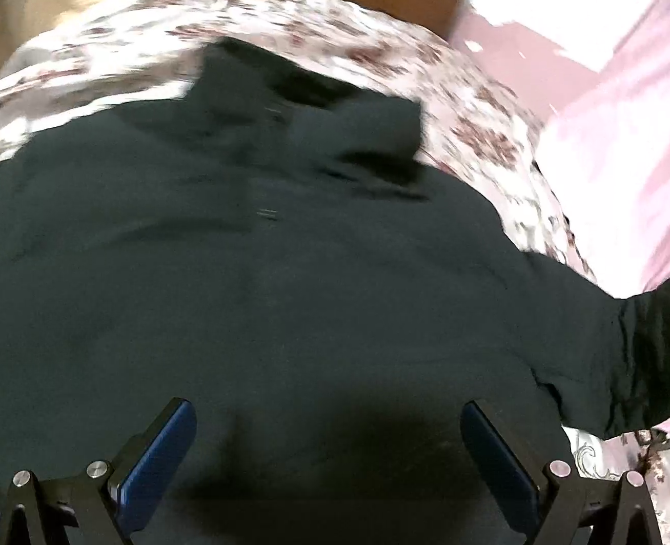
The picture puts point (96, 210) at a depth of 6 inches.
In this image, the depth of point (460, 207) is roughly 12 inches.
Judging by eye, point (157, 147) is 8 inches from the camera.
